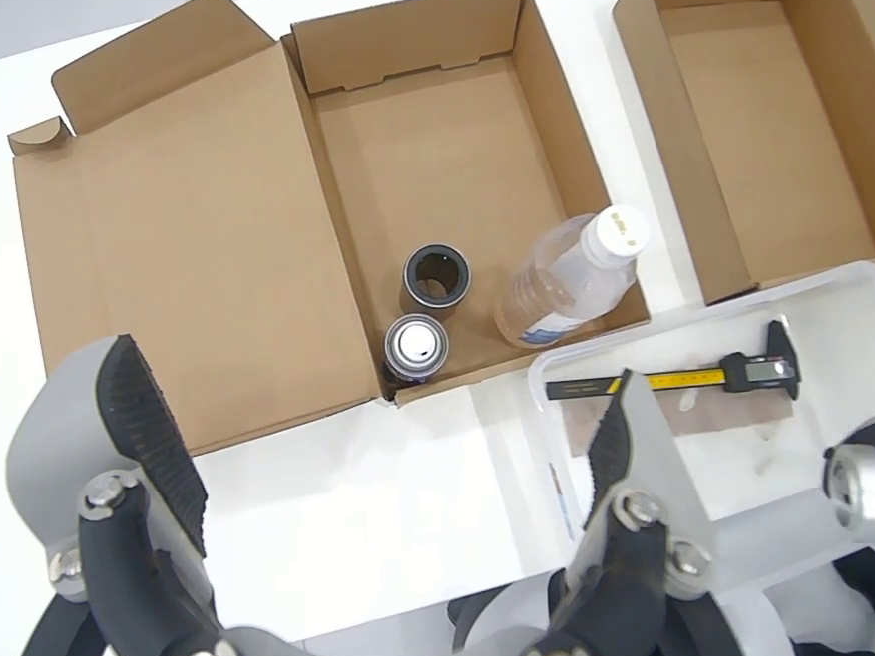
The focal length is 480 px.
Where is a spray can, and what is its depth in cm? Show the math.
Location: (414, 343)
Edge pixels: (390, 373), (440, 323)
Size in the image = √((440 - 390)² + (373 - 323)²) = 71 px
True size ≈ 4.8 cm
Distance = focal length · true size / size in the image = 480 · 4.8 / 71 = 32.5 cm
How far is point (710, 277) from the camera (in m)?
0.420
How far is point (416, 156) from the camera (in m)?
0.444
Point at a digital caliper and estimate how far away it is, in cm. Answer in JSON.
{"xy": [693, 375], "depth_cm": 41.7}
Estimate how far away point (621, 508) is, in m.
0.083
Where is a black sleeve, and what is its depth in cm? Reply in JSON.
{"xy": [439, 278], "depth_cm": 38.8}
